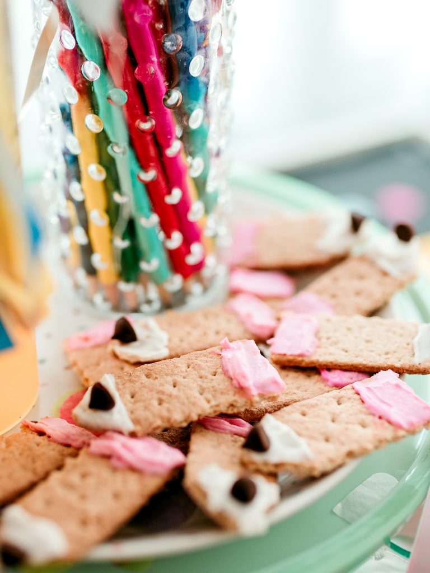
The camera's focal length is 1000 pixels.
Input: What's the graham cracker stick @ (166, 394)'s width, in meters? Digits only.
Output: 0.034
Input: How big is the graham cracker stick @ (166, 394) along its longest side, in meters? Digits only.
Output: 0.105
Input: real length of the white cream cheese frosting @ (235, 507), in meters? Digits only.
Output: 0.038
